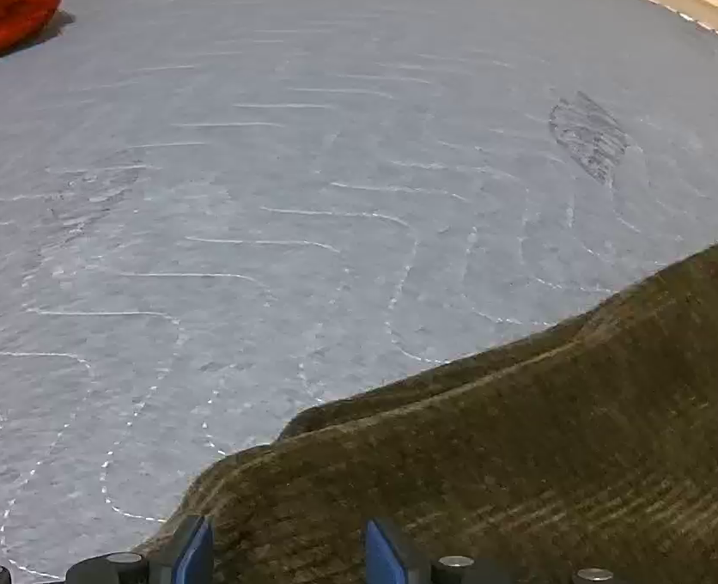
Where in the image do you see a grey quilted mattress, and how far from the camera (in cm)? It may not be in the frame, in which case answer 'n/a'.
x=224, y=189, 42.3 centimeters

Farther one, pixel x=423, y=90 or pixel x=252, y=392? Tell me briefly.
The more distant is pixel x=423, y=90.

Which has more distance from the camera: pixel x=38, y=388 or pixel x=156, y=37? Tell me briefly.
It would be pixel x=156, y=37.

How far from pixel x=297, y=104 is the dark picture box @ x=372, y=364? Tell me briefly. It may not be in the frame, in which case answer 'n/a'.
n/a

